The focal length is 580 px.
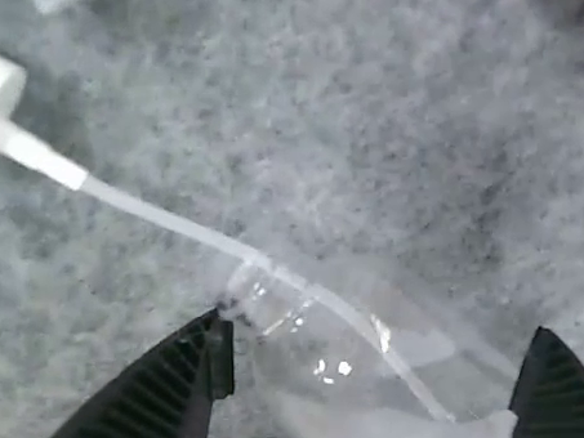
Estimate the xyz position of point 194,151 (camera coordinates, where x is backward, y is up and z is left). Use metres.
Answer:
(-0.126, 0.015, 0.021)

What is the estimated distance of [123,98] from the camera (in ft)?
0.392

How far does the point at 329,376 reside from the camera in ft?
0.484

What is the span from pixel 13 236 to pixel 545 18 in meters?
0.124

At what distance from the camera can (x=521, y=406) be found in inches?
3.83

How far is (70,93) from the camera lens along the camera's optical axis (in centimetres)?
11.8

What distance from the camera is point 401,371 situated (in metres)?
0.150

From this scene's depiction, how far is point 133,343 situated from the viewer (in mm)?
141

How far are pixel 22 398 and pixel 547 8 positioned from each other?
0.149 m

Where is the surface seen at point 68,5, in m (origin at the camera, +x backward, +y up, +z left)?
(-0.112, 0.040, 0.042)

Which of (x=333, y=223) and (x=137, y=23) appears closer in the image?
(x=137, y=23)

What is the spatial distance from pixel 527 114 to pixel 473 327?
0.188ft

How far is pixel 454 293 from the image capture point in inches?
5.91

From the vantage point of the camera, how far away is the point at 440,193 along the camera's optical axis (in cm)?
13.8

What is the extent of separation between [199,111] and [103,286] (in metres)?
0.047

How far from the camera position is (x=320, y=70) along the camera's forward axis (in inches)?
4.79

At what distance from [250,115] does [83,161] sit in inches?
1.44

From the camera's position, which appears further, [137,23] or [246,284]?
[246,284]

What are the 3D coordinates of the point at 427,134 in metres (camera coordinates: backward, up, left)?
(-0.131, 0.019, -0.030)

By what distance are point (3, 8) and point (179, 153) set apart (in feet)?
0.137

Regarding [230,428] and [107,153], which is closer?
[107,153]
